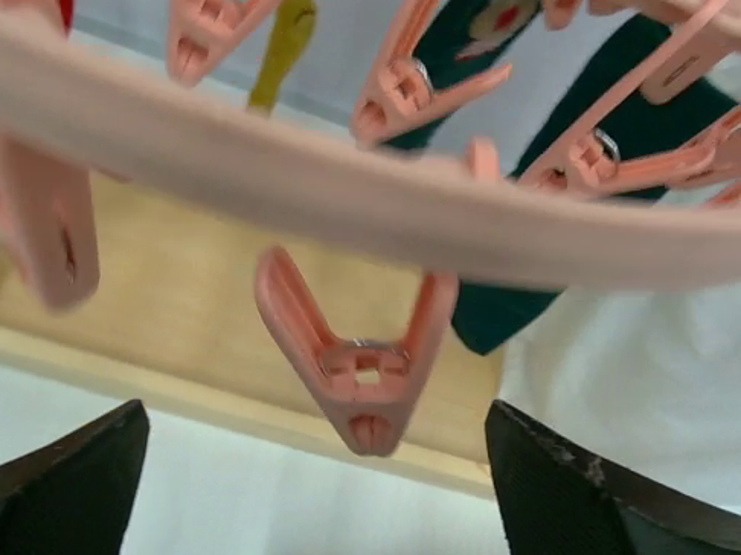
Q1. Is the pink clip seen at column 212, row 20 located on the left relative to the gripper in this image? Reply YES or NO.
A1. YES

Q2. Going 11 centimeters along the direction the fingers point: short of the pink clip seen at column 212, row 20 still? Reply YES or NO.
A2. YES

